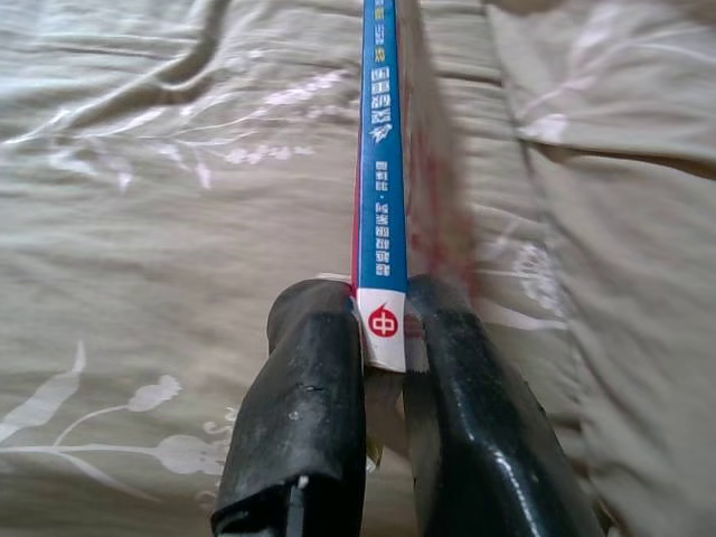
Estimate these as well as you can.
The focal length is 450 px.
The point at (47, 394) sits 28cm from the camera.
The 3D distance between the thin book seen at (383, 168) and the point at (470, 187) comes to 26cm.
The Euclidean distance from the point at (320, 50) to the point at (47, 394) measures 35cm.
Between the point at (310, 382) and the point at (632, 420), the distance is 25cm.
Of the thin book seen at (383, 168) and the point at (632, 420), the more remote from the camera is the point at (632, 420).
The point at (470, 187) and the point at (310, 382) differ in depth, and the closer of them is the point at (310, 382).
